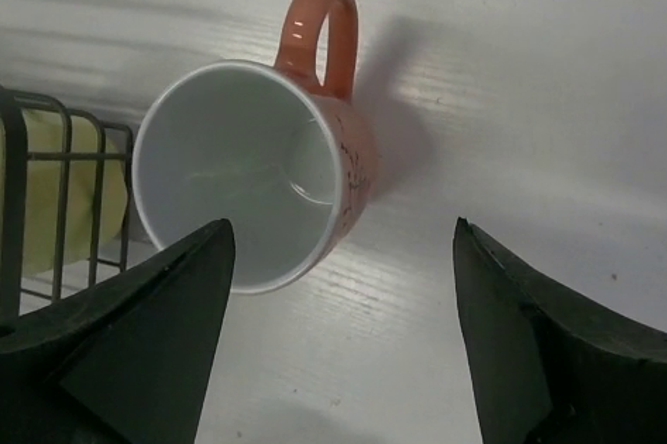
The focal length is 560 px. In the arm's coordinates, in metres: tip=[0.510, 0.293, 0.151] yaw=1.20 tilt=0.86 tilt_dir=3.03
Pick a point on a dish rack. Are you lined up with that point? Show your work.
Dish rack: at (13, 198)
Where the gripper would land if lowered straight down: (430, 191)
Gap right in the image ≈ -0.136 m
Gap up in the image ≈ 0.004 m
Image right, in the arm's axes = (cos(yaw), sin(yaw)) = (cos(1.20), sin(1.20)) = (0.362, 0.932)
Image up, in the arm's axes = (-sin(yaw), cos(yaw)) = (-0.932, 0.362)
Move = gap right * image right + gap up * image up = -0.136 * (0.362, 0.932) + 0.004 * (-0.932, 0.362) = (-0.053, -0.125) m
Goal = tip + move = (0.510, 0.293) + (-0.053, -0.125) = (0.457, 0.168) m
Distance to move = sqrt((-0.053)^2 + (-0.125)^2) = 0.136 m
Lined up (within 0.02 m)? 0.136 >= 0.02, so no
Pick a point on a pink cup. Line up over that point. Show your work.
Pink cup: at (258, 172)
Where the gripper would land if lowered straight down: (430, 191)
Gap right in the image ≈ -0.070 m
Gap up in the image ≈ 0.011 m
Image right, in the arm's axes = (cos(yaw), sin(yaw)) = (cos(1.20), sin(1.20)) = (0.362, 0.932)
Image up, in the arm's axes = (-sin(yaw), cos(yaw)) = (-0.932, 0.362)
Move = gap right * image right + gap up * image up = -0.070 * (0.362, 0.932) + 0.011 * (-0.932, 0.362) = (-0.036, -0.061) m
Goal = tip + move = (0.510, 0.293) + (-0.036, -0.061) = (0.474, 0.232) m
Distance to move = sqrt((-0.036)^2 + (-0.061)^2) = 0.071 m
Lined up to begin with (within 0.02 m)? 0.071 >= 0.02, so no
